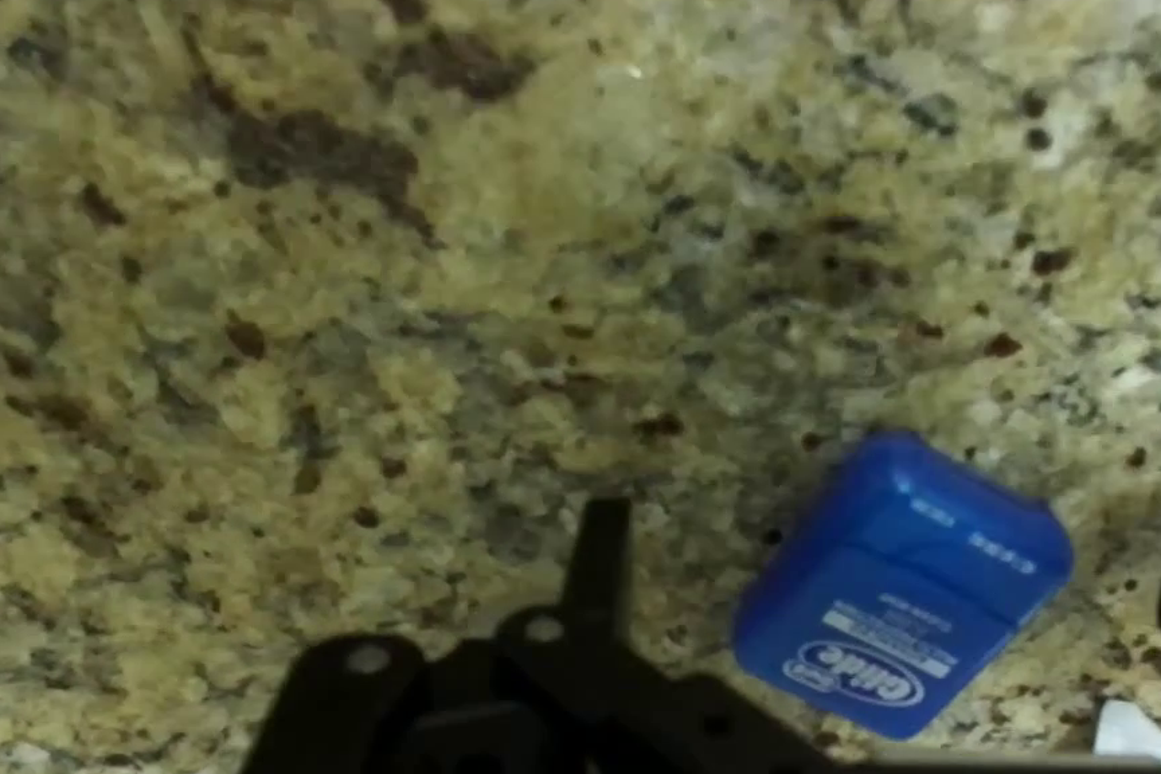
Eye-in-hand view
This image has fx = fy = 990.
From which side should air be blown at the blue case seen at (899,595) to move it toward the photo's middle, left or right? right
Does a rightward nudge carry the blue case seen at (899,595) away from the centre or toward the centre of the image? away from the centre
